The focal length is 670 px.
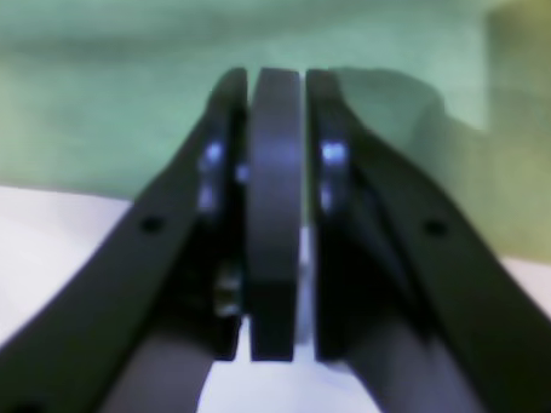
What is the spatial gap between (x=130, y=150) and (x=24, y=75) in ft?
0.14

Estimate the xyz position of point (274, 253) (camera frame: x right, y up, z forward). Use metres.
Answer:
(0.000, -0.006, 0.091)

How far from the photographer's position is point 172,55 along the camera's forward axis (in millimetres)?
167

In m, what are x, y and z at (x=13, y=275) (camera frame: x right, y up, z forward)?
(-0.093, -0.024, 0.239)

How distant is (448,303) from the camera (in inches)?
2.81

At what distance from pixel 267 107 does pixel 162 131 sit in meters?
0.09

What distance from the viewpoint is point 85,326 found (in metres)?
0.07

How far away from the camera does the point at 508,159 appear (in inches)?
5.38

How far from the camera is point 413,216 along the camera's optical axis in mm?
85

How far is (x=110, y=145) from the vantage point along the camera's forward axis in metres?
0.19

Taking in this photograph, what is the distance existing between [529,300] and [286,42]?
3.75 inches

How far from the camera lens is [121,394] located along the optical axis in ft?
0.21

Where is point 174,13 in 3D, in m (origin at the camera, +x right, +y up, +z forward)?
(-0.025, 0.048, 0.162)

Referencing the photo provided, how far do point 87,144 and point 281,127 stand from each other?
114 mm

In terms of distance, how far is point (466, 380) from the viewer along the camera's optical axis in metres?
0.06

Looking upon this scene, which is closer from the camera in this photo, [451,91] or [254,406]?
[451,91]

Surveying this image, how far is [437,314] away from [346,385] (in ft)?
0.39

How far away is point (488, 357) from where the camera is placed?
64 millimetres
